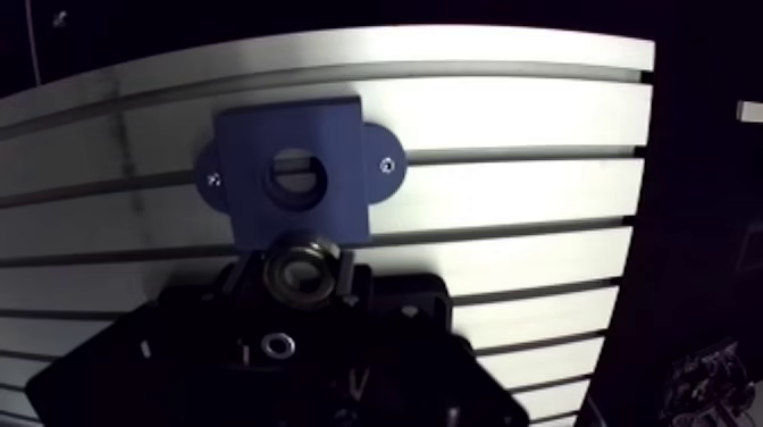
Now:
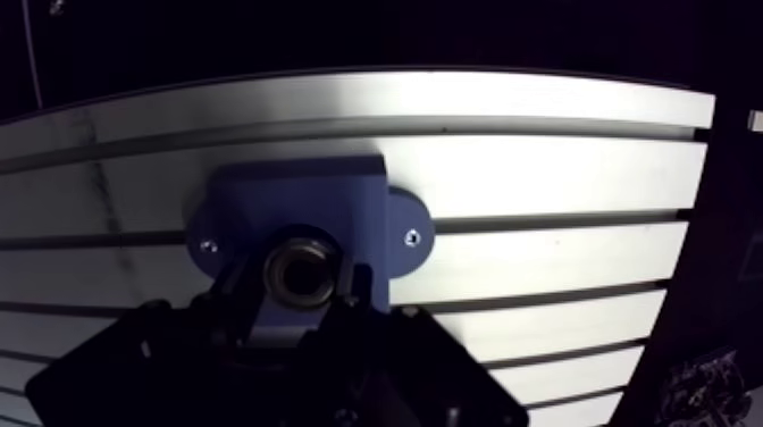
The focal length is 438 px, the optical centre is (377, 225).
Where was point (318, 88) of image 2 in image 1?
[302, 42]
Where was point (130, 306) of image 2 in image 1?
[139, 249]
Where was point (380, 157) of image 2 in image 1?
[357, 97]
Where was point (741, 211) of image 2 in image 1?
[735, 202]
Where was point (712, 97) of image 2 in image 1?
[651, 42]
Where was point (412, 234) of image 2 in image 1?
[387, 162]
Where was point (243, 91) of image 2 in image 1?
[244, 47]
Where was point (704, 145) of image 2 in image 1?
[650, 87]
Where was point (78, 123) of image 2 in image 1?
[104, 80]
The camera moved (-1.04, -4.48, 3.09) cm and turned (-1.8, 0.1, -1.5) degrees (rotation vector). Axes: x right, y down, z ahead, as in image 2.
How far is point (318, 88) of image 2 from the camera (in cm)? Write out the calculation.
In image 1: (302, 42)
Lens distortion: too large to triangulate
Depth ~ 17.7 cm
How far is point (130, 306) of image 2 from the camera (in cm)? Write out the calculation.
In image 1: (139, 249)
Lens distortion: too large to triangulate
Depth ~ 22.4 cm
